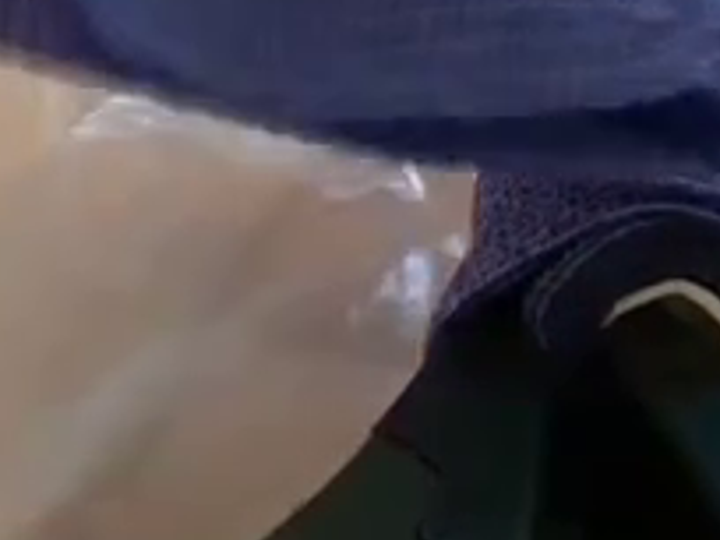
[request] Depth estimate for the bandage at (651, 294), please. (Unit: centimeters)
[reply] Depth: 9.6 centimeters.
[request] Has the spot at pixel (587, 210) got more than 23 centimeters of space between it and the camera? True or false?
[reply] False
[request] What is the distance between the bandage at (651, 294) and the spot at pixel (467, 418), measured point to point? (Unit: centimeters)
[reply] Roughly 2.8 centimeters in a straight line.
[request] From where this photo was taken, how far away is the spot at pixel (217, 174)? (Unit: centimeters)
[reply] Around 22.6 centimeters.
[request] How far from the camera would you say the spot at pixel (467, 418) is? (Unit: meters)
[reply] The depth is 0.076 meters.
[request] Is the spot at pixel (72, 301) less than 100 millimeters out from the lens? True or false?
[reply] False
